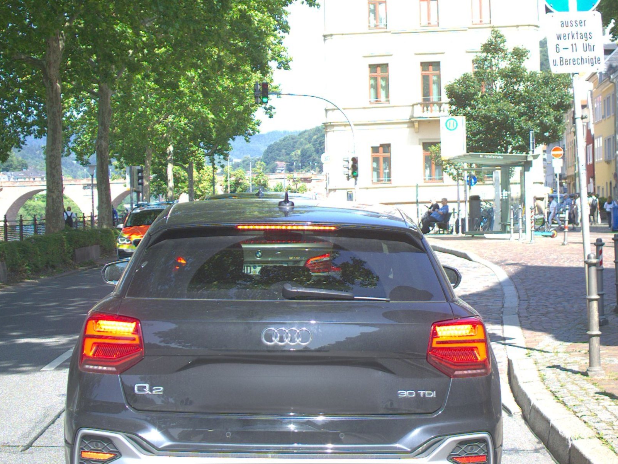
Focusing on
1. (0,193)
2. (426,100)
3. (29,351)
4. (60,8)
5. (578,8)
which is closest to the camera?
(578,8)

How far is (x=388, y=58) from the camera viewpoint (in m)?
68.8

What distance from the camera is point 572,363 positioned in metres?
10.4

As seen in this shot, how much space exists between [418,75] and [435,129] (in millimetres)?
2893

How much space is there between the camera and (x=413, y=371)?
16.2 feet

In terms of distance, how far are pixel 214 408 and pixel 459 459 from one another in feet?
3.09

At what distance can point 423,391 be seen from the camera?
16.1ft

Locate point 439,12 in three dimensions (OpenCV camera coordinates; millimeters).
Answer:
(6764, -11276, 68694)

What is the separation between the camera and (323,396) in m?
4.97

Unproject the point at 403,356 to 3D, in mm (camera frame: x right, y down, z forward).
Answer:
(351, 459, 4905)

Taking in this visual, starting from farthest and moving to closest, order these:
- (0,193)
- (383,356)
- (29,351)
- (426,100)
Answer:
(426,100) > (0,193) > (29,351) > (383,356)

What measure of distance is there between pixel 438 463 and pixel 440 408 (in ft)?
0.67

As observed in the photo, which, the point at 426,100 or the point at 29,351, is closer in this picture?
the point at 29,351

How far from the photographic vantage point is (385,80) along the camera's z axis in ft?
227

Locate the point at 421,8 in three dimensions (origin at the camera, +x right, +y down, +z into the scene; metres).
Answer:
(5.86, -11.49, 68.58)

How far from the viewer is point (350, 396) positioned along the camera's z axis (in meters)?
5.07

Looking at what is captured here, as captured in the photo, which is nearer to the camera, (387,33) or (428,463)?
(428,463)

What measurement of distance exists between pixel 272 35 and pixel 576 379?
113 ft

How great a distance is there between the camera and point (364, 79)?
69.0m

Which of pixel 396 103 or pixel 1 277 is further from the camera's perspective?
pixel 396 103

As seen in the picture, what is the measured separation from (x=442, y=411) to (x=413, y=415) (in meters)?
0.11

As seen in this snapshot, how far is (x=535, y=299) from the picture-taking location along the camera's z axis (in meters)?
17.8

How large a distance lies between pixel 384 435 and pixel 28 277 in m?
24.5
